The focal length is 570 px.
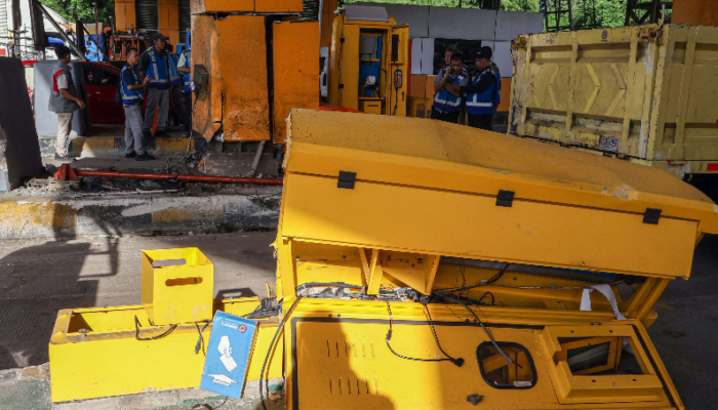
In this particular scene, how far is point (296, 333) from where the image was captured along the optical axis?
9.06ft

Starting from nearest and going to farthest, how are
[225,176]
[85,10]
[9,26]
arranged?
1. [225,176]
2. [9,26]
3. [85,10]

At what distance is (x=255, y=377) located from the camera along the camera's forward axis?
2961mm

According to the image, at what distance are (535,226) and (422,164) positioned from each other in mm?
639

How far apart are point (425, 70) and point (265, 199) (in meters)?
11.5

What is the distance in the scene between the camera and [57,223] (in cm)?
567

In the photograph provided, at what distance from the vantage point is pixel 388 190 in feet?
8.61

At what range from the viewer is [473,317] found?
2.95 meters

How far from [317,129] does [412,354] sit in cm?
121

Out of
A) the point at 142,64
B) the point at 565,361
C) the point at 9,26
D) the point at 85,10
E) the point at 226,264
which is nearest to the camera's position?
the point at 565,361

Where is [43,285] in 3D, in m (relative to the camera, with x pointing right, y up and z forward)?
(-2.49, -0.64, 4.51)

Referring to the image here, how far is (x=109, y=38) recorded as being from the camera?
1633 centimetres

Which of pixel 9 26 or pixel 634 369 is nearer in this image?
pixel 634 369

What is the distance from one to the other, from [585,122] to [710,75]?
117 cm

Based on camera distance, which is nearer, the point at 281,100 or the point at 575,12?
the point at 281,100

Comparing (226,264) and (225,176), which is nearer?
(226,264)

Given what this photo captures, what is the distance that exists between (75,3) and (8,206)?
28111 millimetres

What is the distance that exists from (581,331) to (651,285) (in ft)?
1.60

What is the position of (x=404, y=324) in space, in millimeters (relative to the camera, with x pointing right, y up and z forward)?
(230, -601, 2871)

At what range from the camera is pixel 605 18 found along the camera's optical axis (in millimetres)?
27469

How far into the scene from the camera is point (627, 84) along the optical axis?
510cm

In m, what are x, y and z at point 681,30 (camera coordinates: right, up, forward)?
(2.68, 1.45, 4.74)

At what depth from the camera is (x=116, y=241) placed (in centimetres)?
567
